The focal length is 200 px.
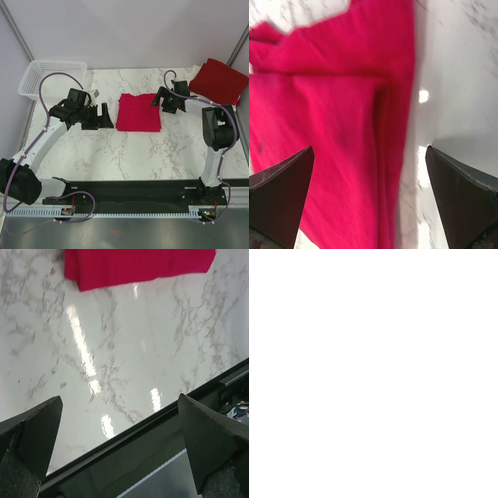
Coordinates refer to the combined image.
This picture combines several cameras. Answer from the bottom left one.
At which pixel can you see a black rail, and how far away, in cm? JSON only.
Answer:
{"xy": [170, 456], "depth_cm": 48.1}

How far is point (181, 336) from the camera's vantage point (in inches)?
15.21

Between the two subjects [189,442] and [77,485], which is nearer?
[189,442]

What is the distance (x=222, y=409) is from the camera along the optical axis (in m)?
0.52

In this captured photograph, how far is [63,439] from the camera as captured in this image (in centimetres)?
32.4

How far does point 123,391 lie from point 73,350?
0.12m

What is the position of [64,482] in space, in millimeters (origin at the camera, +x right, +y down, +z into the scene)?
(-103, 190, 349)

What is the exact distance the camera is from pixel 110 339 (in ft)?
1.02

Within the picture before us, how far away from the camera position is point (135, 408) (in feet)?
1.26

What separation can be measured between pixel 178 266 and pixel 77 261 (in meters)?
0.16

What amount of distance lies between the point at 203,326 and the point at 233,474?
37.6 centimetres

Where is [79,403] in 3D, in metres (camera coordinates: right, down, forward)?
(-0.071, 0.047, 0.319)

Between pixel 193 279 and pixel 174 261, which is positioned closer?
pixel 174 261

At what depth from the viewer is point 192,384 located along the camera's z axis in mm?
448

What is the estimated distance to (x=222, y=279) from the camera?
397mm

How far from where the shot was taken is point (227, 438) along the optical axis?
3.16 inches

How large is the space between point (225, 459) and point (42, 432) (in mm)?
90

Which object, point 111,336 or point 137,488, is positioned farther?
point 137,488
